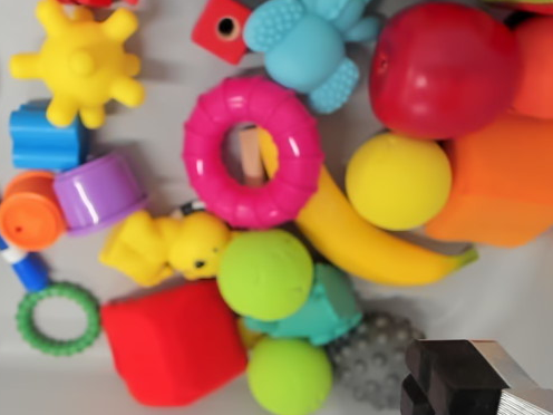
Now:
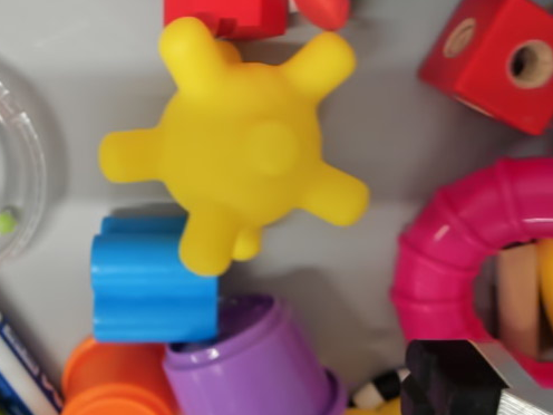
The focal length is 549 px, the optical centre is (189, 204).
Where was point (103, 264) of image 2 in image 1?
[16, 125]
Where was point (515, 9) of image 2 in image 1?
[216, 0]
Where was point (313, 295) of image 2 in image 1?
[144, 155]
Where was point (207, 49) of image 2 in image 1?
[58, 13]
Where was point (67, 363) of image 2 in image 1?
[5, 188]
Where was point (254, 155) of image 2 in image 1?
[75, 65]
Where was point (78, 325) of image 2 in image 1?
[11, 168]
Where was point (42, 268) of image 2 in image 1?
out of view
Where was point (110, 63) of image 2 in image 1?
[24, 17]
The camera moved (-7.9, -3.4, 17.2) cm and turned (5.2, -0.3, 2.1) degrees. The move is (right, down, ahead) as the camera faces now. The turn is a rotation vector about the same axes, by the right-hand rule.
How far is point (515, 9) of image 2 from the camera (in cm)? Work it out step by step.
In image 1: (216, 0)
Lens distortion: small
With the camera's turn undone = (216, 0) rotated by (-5.2, 0.3, -2.1) degrees = (212, 54)
Shift in x = 212 - 515 = -303 px
Pixels from centre = 212 - 189 = 23 px
Depth = (focal length · move right - pixels from centre · move ahead) / shift = (549 · (-7.9) - 23 · 17.2) / (-303) = (-4337.1 - 395.6) / (-303) = -4732.7 / (-303) = 15.6 cm
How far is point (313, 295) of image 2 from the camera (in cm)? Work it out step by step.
In image 1: (144, 155)
Lens distortion: small
With the camera's turn undone = (144, 155) rotated by (-5.2, 0.3, -2.1) degrees = (146, 207)
Shift in x = 146 - 313 = -167 px
Pixels from centre = 146 - 189 = -43 px
Depth = (focal length · move right - pixels from centre · move ahead) / shift = (549 · (-7.9) - (-43) · 17.2) / (-167) = (-4337.1 - (-739.6)) / (-167) = -3597.5 / (-167) = 21.5 cm
